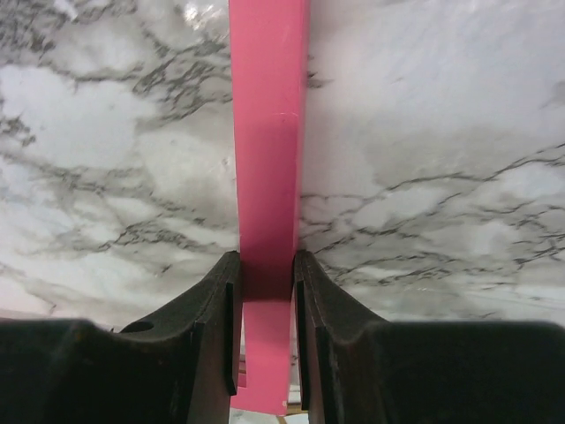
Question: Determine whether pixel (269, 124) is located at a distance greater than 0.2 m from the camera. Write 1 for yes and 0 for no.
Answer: 0

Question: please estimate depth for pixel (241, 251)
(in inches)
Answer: 5.2 in

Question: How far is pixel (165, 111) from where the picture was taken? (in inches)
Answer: 5.1 in

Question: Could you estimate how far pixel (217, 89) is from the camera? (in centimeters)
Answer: 12.3 cm

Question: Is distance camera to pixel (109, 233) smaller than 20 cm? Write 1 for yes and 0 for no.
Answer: 1

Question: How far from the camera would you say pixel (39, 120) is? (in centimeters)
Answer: 14.0 cm

